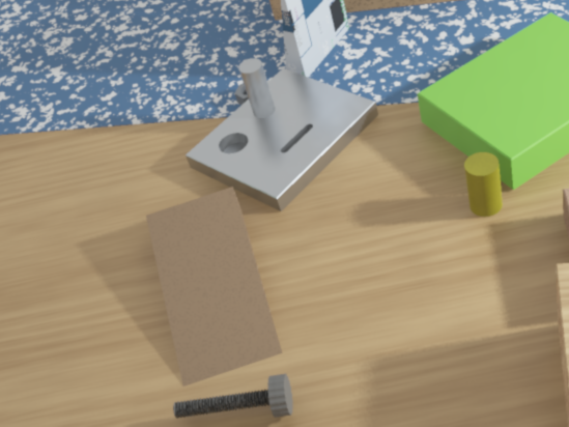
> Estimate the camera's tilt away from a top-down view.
46 degrees
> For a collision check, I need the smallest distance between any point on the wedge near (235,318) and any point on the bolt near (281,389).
0.7 inches
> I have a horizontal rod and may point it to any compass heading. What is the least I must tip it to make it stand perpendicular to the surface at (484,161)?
90 degrees
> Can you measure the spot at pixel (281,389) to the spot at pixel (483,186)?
5.9 inches
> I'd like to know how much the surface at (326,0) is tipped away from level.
90 degrees
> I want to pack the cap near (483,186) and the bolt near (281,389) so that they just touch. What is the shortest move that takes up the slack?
5.4 inches
